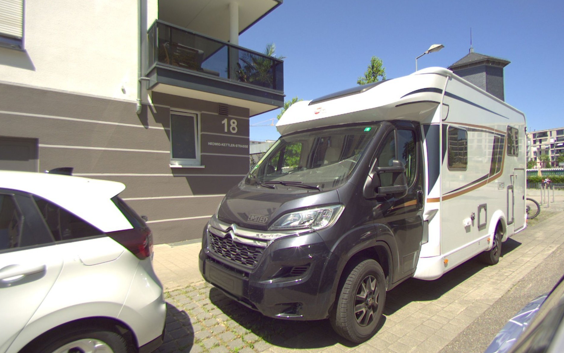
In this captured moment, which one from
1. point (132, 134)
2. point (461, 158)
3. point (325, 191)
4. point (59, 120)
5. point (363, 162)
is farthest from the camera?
point (132, 134)

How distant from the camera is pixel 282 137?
4.36 m

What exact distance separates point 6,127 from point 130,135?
76.5 inches

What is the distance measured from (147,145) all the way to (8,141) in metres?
2.27

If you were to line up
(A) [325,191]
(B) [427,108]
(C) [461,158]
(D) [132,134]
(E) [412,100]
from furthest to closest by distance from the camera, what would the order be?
(D) [132,134] > (C) [461,158] > (B) [427,108] > (E) [412,100] > (A) [325,191]

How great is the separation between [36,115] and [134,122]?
1.63 m

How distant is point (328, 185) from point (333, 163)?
1670mm

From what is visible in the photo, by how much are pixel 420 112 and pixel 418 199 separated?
97cm

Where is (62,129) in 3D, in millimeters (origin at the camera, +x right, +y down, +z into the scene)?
(-4120, -860, 5553)

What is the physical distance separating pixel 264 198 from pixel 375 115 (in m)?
1.49

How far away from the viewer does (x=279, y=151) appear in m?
4.37

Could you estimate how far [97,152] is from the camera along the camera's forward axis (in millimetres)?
5908

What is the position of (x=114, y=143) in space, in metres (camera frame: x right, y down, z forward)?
(-3.46, -0.66, 6.11)

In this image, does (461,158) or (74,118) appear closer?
(461,158)

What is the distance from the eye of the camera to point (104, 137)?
19.7 ft

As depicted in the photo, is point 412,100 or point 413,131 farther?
point 413,131

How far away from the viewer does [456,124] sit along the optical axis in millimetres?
3644

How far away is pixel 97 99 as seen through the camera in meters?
5.91

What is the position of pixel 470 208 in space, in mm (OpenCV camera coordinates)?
(2649, 427, 4179)

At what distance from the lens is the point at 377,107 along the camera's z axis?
3.18 m

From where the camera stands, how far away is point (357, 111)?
3.32 meters

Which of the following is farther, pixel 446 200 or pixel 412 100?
pixel 446 200

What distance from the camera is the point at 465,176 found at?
401 cm
